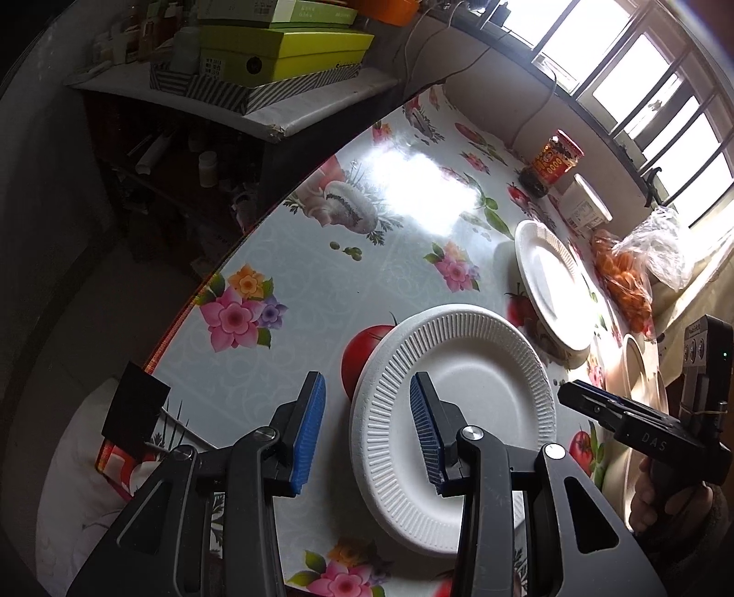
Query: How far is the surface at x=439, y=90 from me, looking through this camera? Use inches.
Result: ~17.3 inches
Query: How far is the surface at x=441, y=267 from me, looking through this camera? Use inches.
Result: ~9.4 inches
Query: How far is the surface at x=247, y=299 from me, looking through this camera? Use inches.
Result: ~6.5 inches
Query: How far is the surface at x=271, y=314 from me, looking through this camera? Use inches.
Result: ~6.6 inches
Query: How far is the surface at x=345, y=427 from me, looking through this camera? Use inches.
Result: ~6.0 inches
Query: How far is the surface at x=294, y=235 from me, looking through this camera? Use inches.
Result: ~7.7 inches
